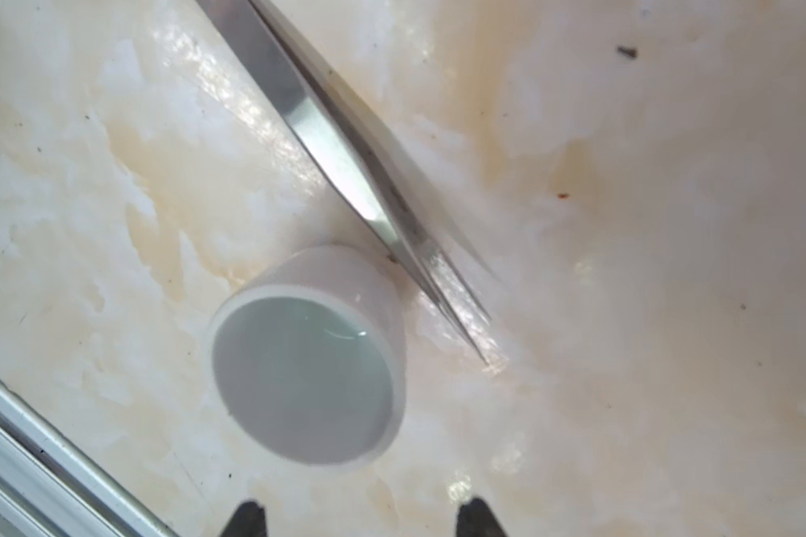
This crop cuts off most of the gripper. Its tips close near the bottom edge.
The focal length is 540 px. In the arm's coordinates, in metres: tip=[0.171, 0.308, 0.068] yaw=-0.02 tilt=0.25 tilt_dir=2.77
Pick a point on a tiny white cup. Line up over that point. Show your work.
Tiny white cup: pixel (305, 338)
Spot straight below the gripper: (375, 438)
Error right in the image ≈ -0.018 m
Error up in the image ≈ 0.014 m
Image right, in the arm's axes = (cos(yaw), sin(yaw)) = (cos(-0.02), sin(-0.02)) = (1.000, -0.020)
Image up, in the arm's axes = (-sin(yaw), cos(yaw)) = (0.020, 1.000)
Move = error right * image right + error up * image up = -0.018 * (1.000, -0.020) + 0.014 * (0.020, 1.000) = (-0.018, 0.014) m
Goal = tip + move = (0.171, 0.308) + (-0.018, 0.014) = (0.153, 0.322) m
Length of the move = sqrt((-0.018)^2 + 0.014^2) = 0.023 m
Lined up before the move (within 0.02 m)? 0.023 >= 0.02, so no
